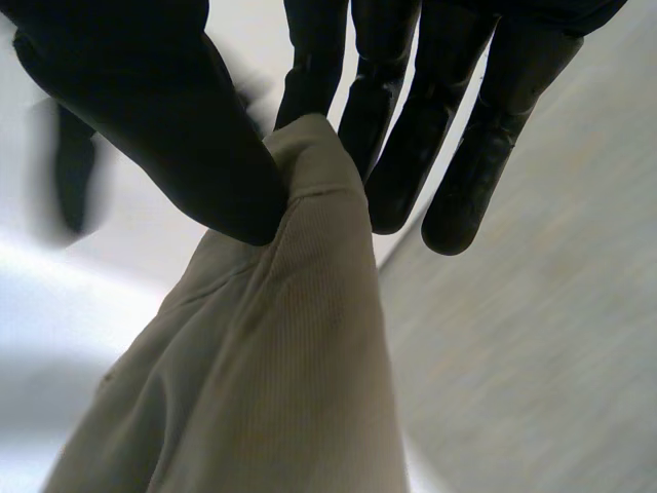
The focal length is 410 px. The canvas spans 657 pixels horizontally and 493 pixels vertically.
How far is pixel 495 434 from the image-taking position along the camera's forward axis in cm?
62.4

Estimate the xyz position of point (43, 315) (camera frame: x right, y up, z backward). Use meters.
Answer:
(-0.281, -0.073, -0.400)

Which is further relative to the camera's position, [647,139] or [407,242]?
[407,242]

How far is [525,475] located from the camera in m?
0.577

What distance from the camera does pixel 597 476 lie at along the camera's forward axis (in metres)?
0.524

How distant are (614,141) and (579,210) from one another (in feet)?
0.435

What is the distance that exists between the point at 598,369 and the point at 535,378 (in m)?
0.087

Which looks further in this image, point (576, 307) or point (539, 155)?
point (539, 155)

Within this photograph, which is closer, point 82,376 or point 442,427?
point 82,376

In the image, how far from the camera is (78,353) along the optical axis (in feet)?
1.335

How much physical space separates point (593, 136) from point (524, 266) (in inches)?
10.27

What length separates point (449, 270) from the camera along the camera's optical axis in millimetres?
794

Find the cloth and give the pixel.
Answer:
[277,380]

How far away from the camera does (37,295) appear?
40.2cm

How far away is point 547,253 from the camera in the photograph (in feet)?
2.225

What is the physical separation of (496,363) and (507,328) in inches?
2.40

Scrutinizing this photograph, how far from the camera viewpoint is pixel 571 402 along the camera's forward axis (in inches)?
22.64

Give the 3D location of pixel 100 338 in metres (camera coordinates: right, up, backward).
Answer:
(-0.247, -0.105, -0.442)
